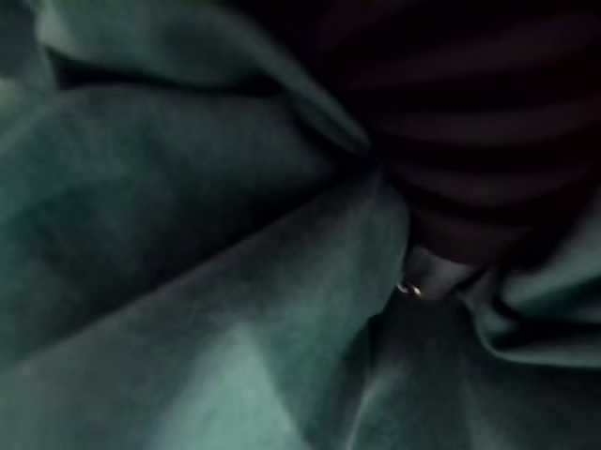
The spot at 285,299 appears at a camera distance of 0.057 m.
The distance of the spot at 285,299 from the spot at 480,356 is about 0.059 m.
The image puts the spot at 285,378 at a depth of 0.057 m.
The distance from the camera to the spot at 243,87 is 0.072 m.
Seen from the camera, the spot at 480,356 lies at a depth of 0.077 m.
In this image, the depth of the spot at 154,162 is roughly 0.058 m.
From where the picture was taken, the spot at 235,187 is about 0.063 m away.
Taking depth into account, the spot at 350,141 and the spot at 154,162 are 0.043 m apart.
